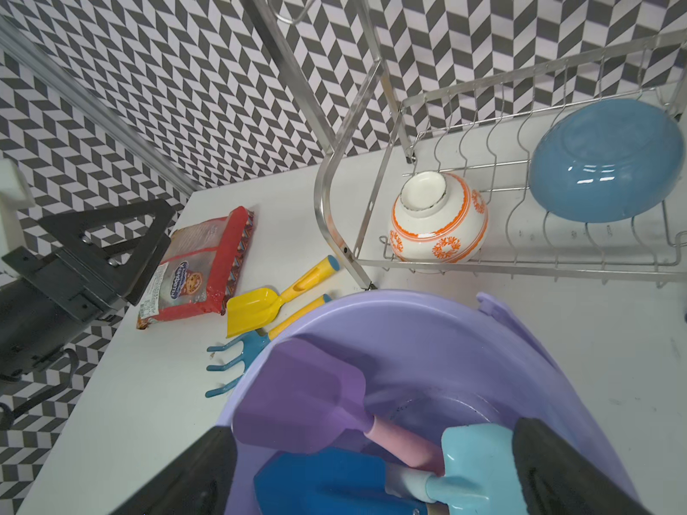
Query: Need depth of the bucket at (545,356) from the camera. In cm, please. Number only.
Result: 12.0
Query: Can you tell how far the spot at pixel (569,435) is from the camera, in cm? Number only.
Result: 11.0
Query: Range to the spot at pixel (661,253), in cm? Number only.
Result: 25.5
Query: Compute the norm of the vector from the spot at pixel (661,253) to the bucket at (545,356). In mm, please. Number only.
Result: 254
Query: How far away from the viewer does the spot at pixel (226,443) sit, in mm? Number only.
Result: 93
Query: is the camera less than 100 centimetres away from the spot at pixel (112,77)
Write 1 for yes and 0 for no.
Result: 1
